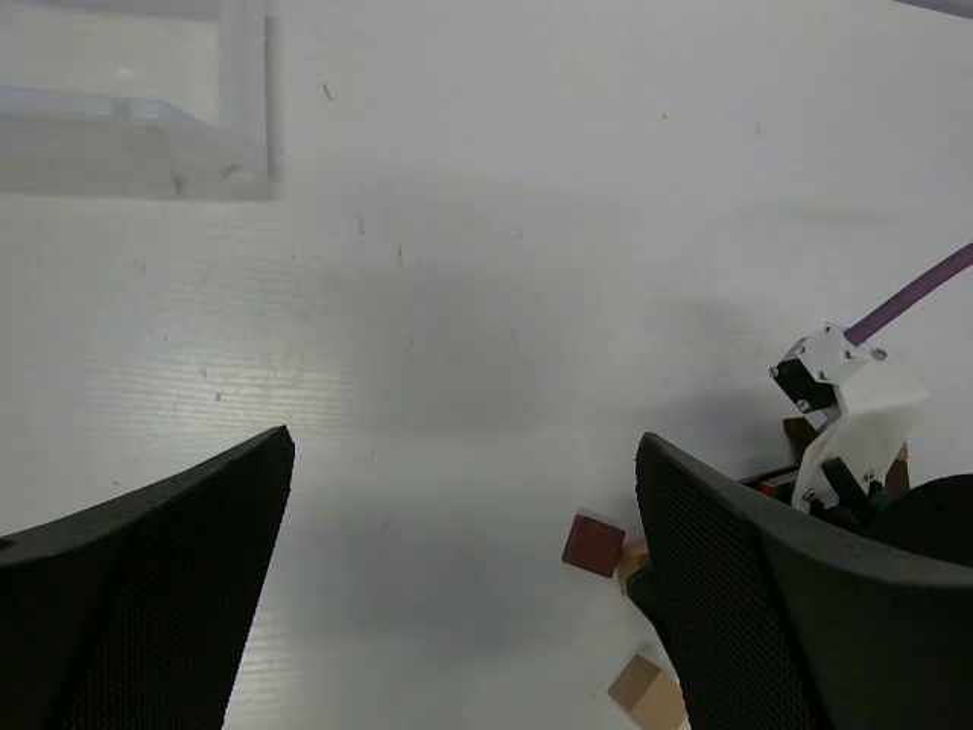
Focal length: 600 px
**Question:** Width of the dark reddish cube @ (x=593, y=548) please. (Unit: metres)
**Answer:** roughly 0.032 m

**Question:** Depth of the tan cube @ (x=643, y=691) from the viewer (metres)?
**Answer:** It's roughly 0.335 m from the lens.

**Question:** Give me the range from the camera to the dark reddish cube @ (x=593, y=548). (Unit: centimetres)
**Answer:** That's 35.4 cm.

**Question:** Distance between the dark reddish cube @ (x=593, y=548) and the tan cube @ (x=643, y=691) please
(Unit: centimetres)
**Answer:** They're about 8.2 cm apart.

